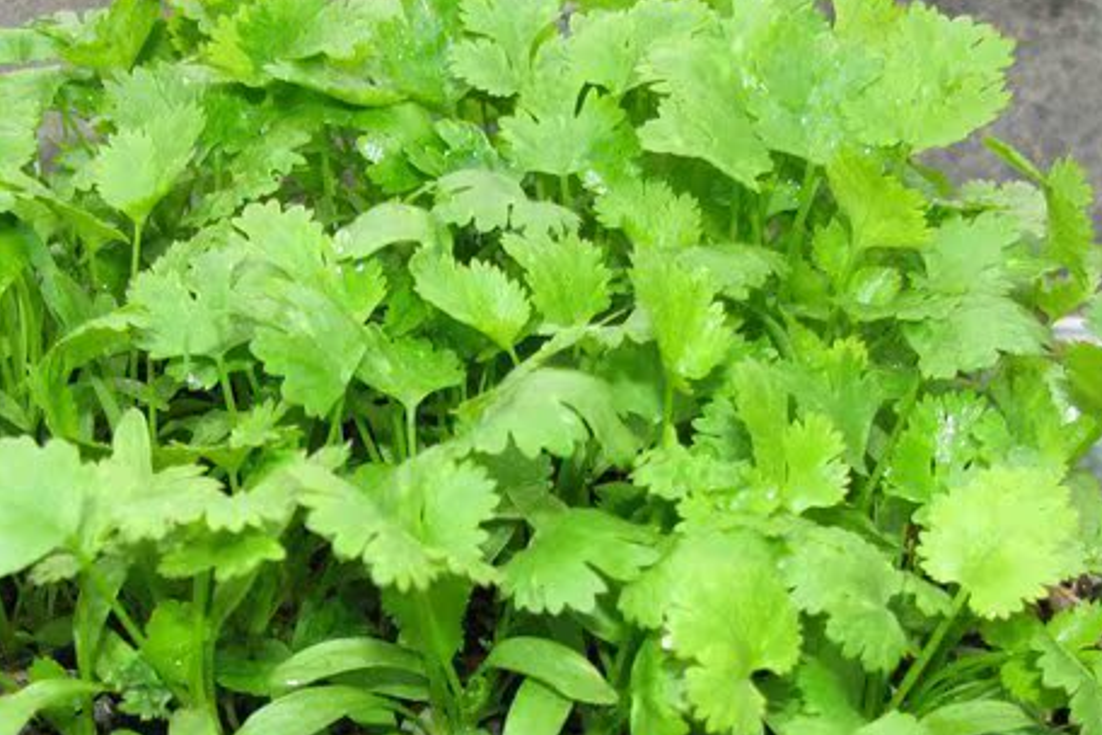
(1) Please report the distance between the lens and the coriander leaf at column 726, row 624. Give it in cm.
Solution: 44.3 cm
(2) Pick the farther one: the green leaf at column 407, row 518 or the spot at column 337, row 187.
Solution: the spot at column 337, row 187
